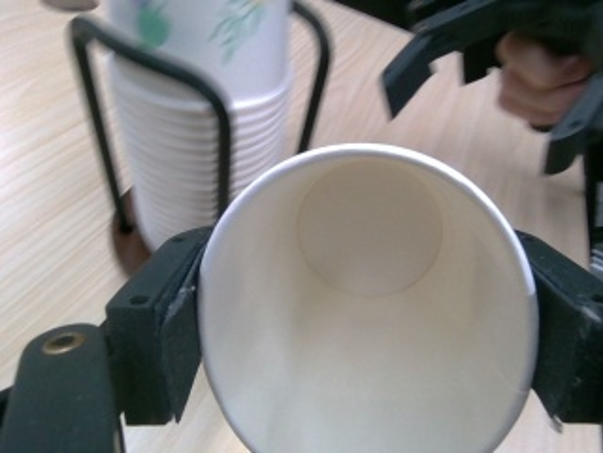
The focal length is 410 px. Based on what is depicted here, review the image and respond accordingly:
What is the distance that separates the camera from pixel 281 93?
0.529ft

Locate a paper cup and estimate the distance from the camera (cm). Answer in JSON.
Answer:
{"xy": [362, 312], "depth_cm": 12.4}

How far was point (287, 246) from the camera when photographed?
0.121 metres

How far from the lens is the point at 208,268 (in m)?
0.079

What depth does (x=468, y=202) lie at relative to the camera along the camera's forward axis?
0.078 m

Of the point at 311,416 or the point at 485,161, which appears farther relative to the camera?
the point at 485,161

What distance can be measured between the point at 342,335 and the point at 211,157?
87 mm

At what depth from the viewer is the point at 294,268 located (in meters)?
0.124

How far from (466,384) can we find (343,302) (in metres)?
0.049

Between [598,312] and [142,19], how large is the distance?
0.138 meters

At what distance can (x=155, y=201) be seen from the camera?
185 millimetres

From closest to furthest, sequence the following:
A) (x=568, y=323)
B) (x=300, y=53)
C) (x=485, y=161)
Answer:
1. (x=568, y=323)
2. (x=485, y=161)
3. (x=300, y=53)

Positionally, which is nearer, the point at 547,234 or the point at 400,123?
the point at 547,234

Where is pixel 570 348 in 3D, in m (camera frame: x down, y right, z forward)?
(0.020, 0.043, 0.065)

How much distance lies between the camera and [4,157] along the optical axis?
0.837 feet

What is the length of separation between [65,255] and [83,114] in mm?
127

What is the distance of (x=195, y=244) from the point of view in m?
0.087

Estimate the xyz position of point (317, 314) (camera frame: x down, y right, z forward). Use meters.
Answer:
(0.025, 0.005, 0.119)
